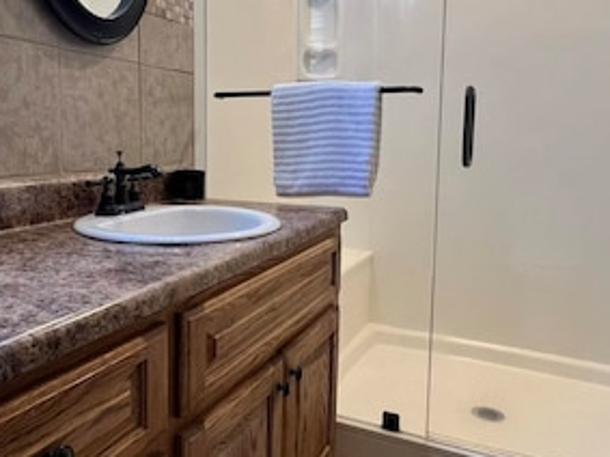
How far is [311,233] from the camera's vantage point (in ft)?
4.05

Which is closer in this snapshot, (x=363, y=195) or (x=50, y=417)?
(x=50, y=417)

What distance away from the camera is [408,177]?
2.58 meters

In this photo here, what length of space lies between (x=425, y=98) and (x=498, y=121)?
33cm

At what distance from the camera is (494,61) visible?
7.83 ft

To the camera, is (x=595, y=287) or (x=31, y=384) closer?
(x=31, y=384)

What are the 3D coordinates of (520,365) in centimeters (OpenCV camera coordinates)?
(89, 56, 246)

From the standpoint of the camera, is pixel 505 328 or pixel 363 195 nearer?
pixel 363 195

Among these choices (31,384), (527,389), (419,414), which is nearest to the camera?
(31,384)

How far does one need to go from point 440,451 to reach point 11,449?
1.45 m

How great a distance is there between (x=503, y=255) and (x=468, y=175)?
374 mm

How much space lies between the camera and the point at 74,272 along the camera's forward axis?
784 mm

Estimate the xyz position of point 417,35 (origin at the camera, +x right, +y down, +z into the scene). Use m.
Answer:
(0.49, -0.87, 2.44)

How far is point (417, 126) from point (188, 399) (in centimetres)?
197

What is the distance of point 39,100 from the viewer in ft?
3.77

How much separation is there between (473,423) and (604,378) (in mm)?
696

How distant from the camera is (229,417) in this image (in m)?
0.98

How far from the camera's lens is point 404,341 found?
258 centimetres

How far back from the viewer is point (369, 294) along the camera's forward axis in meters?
2.64

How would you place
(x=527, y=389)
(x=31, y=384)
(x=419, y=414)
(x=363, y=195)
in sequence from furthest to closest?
(x=527, y=389)
(x=419, y=414)
(x=363, y=195)
(x=31, y=384)

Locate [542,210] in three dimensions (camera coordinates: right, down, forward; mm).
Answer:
(978, -90, 2412)

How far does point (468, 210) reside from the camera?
8.22ft

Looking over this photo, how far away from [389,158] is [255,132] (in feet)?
2.54
